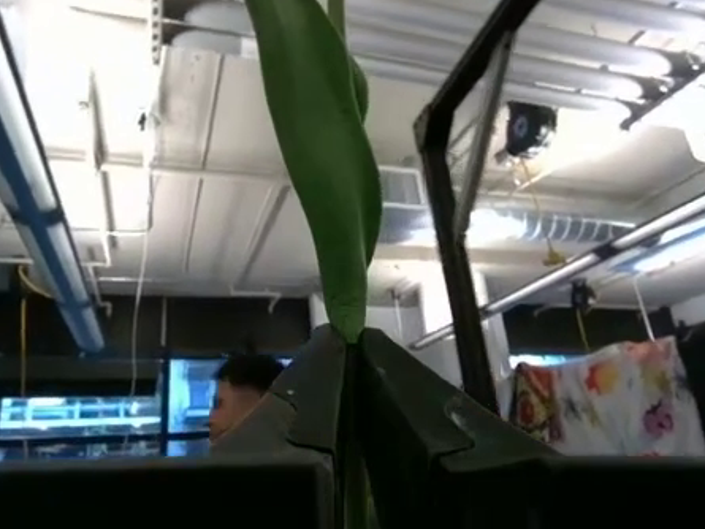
(1) please estimate depth for pixel <176, 262>
Give it in feet. Tell me briefly.
Solution: The depth of pixel <176, 262> is 13.6 feet.
(2) Camera distance of pixel <216, 327> in feet? Tell me briefly.
Solution: The depth of pixel <216, 327> is 15.5 feet.
(3) If I'm looking through this camera, how far away is pixel <403, 295> in feet? Tell me briefly.
Solution: Pixel <403, 295> has a depth from the camera of 15.7 feet.
